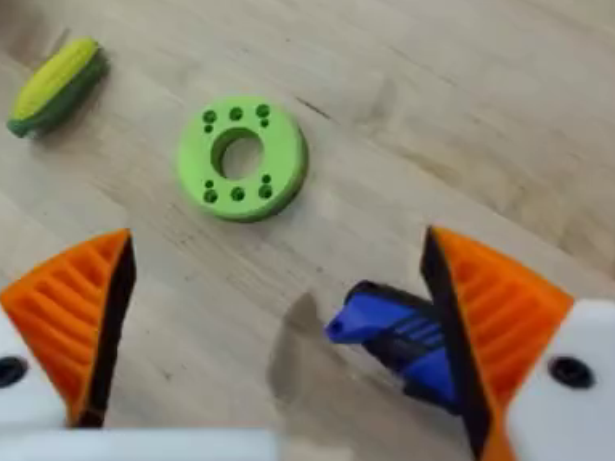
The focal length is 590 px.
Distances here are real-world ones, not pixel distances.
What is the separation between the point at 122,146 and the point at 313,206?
0.155 m

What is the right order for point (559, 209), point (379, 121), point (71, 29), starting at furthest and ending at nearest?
1. point (71, 29)
2. point (379, 121)
3. point (559, 209)

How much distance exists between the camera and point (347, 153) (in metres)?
0.406

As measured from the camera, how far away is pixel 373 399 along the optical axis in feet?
1.222

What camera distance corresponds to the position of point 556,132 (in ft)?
1.268

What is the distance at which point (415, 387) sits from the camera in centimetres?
34.4

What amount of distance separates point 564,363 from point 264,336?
0.874ft

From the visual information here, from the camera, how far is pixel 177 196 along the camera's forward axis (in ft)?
1.378

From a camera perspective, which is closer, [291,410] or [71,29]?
[291,410]

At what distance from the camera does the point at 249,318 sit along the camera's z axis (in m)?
0.395

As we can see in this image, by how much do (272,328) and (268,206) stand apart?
0.081 meters

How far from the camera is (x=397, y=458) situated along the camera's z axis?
0.364m

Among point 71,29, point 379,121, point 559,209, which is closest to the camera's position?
point 559,209

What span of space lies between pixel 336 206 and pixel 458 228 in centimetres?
8.0

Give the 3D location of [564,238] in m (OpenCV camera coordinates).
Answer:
(0.158, 0.005, 0.373)

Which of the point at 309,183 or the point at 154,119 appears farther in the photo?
the point at 154,119

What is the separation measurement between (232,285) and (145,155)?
12.0cm

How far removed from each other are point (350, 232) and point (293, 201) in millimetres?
45

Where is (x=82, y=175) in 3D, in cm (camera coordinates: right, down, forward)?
(-17.1, -4.2, 43.6)

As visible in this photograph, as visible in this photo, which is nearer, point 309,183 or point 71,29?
point 309,183

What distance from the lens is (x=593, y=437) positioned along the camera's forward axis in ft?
0.407

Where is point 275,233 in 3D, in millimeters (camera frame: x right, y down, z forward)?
(-22, 2, 403)

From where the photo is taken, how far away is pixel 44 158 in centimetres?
44.5
